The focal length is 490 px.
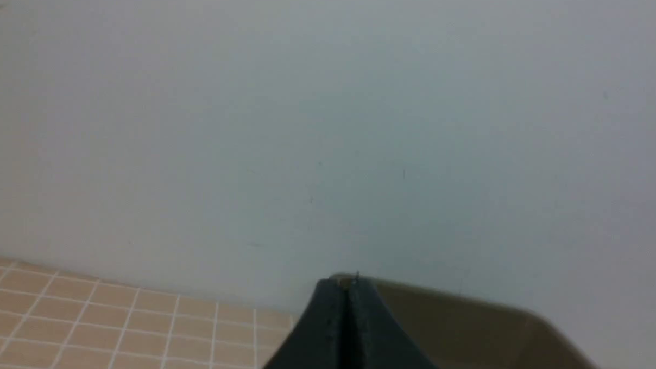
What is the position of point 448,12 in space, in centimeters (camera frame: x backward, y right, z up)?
(-54.4, 13.3, 19.0)

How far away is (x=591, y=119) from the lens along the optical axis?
0.597 metres

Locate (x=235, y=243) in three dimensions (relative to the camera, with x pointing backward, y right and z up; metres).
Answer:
(-0.613, -0.115, -0.074)

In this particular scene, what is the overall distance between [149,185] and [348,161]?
237mm

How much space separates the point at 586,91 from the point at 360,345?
601mm

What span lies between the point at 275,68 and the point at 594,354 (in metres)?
0.616

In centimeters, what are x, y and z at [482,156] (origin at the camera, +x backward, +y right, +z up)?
(-60.1, 19.0, 3.4)

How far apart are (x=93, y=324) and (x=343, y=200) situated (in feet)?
1.009

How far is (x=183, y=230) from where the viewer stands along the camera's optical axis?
1.975 ft

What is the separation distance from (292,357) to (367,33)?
50.6 centimetres

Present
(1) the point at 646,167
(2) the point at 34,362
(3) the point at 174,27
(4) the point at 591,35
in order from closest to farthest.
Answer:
(2) the point at 34,362 → (3) the point at 174,27 → (4) the point at 591,35 → (1) the point at 646,167

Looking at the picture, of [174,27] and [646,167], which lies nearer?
[174,27]

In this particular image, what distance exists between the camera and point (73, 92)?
540mm

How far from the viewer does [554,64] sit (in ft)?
1.875

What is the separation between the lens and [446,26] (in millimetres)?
549

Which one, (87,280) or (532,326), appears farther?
(532,326)

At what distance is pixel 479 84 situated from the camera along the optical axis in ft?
1.877

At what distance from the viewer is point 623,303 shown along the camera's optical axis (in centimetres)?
69.1

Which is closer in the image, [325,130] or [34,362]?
[34,362]

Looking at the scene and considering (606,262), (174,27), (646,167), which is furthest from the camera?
(606,262)

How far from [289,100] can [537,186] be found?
0.330 meters

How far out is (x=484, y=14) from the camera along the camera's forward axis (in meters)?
0.548

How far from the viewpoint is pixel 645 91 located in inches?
23.26
